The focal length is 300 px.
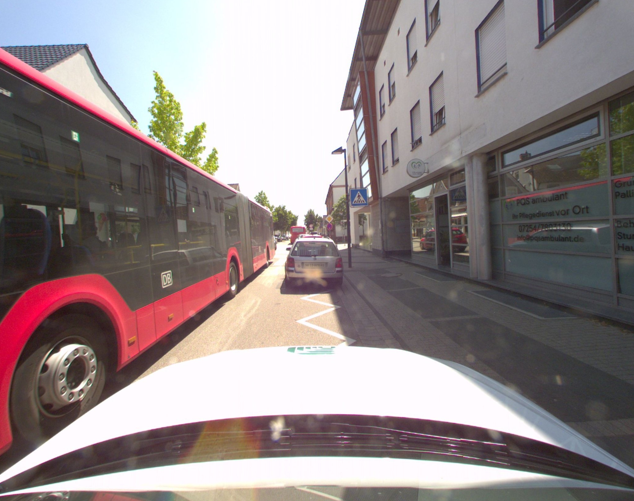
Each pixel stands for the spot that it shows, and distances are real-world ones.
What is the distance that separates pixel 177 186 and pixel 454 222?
8.06 meters

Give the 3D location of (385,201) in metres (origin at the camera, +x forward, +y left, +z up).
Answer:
(15.77, -3.59, 2.55)

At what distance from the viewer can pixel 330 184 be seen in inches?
1958

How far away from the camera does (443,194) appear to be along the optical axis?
9778 millimetres

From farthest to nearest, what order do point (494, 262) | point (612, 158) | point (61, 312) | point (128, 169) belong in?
1. point (494, 262)
2. point (612, 158)
3. point (128, 169)
4. point (61, 312)

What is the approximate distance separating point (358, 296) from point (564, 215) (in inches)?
170

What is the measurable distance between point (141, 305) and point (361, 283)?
22.0ft

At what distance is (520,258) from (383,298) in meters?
2.97

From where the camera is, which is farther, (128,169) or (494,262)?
(494,262)

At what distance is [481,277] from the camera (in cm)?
740

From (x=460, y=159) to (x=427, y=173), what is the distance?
1925 millimetres

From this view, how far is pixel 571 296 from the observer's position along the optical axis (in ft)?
17.3

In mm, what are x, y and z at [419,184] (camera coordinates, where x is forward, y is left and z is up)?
(11703, -3994, 2585)

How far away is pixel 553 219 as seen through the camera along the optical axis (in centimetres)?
552

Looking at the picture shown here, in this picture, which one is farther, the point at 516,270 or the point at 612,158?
the point at 516,270

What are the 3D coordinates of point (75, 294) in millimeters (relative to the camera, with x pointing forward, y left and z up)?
(2442, 2009, -359)

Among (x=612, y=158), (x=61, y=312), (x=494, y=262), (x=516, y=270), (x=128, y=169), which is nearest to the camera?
(x=61, y=312)

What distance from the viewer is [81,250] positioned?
266 cm

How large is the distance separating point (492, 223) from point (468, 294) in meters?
2.01

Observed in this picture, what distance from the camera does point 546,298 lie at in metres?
5.31

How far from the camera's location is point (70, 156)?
2929mm

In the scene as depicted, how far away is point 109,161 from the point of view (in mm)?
3203

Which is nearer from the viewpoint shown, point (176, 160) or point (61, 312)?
point (61, 312)
